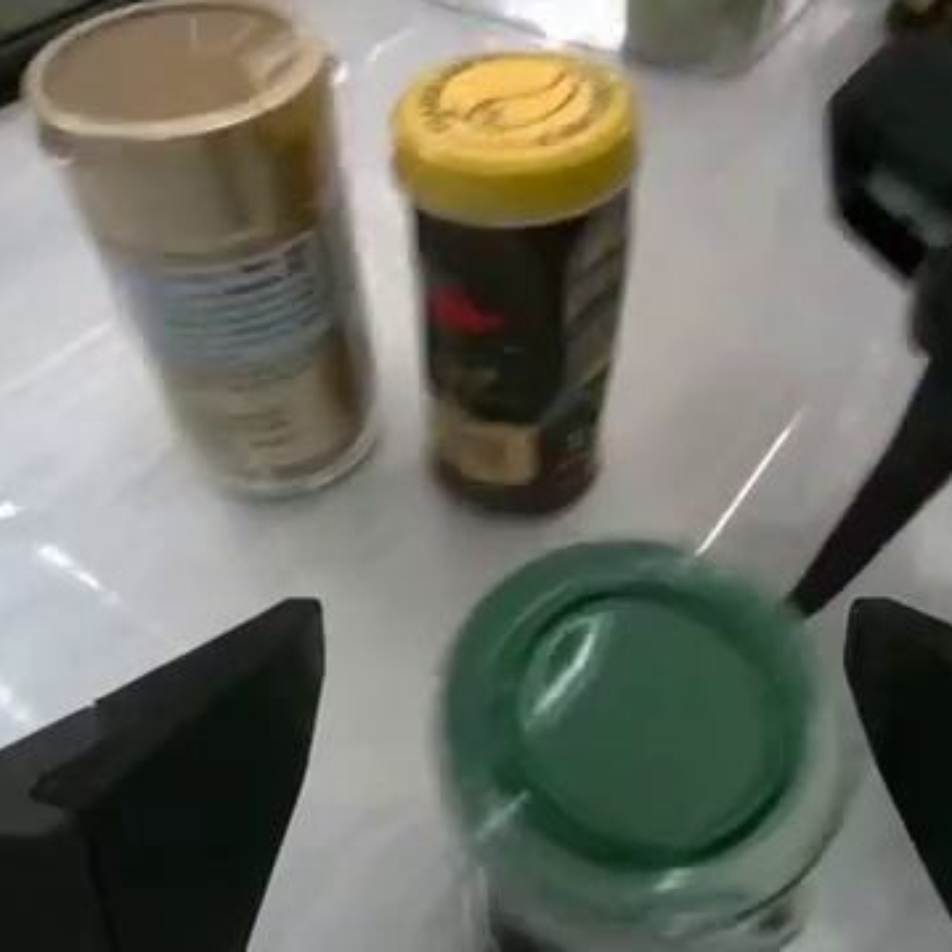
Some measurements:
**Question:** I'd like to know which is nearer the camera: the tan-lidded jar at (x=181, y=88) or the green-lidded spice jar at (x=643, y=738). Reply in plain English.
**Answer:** The nearer one is the green-lidded spice jar.

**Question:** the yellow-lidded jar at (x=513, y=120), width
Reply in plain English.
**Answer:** About 44 millimetres, judging by the image.

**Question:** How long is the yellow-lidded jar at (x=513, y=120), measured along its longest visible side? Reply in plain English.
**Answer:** It's 111 millimetres long.

